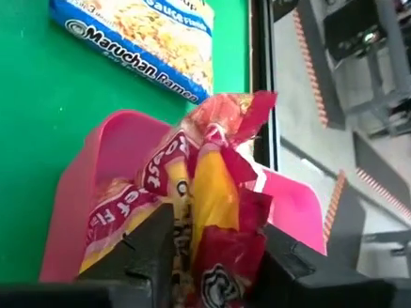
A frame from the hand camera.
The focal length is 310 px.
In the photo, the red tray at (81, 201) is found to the left of the gripper.
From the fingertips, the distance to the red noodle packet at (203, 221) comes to 2.6 cm.
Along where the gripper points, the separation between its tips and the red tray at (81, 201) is 2.0 cm.
